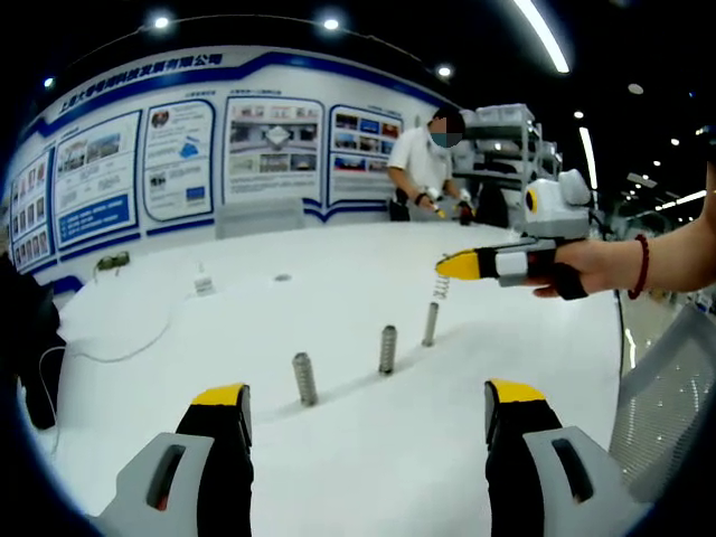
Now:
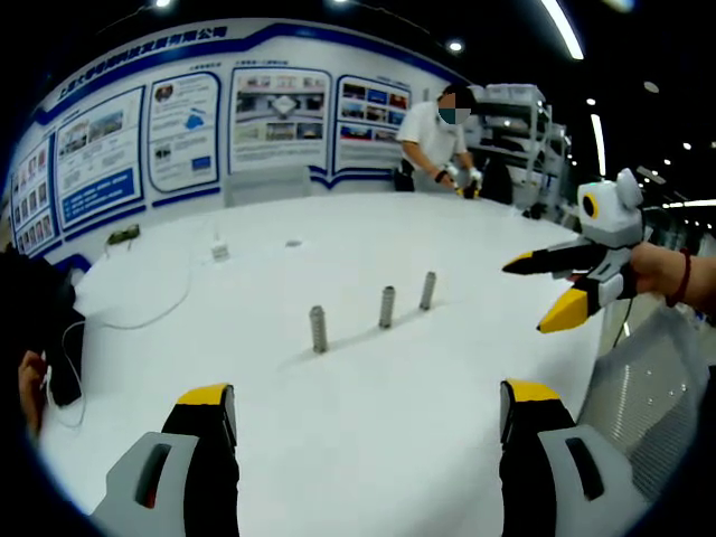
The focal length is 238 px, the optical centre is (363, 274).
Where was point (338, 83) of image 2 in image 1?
[331, 113]
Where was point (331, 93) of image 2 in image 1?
[324, 123]
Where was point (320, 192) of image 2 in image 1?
[314, 225]
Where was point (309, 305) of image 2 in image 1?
[293, 352]
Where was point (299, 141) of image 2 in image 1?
[293, 173]
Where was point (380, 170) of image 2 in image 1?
[375, 201]
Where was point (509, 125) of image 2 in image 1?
[500, 148]
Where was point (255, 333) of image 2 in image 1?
[234, 380]
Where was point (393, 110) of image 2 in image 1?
[385, 139]
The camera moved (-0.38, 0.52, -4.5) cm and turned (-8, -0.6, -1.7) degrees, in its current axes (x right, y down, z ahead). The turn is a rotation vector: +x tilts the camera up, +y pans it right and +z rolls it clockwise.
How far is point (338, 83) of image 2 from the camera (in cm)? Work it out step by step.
Same point in image 1: (331, 113)
Lens distortion: too large to triangulate
Estimated depth ~ 178.5 cm
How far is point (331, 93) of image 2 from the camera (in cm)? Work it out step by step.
Same point in image 1: (324, 123)
Lens distortion: too large to triangulate
Estimated depth ~ 181.2 cm
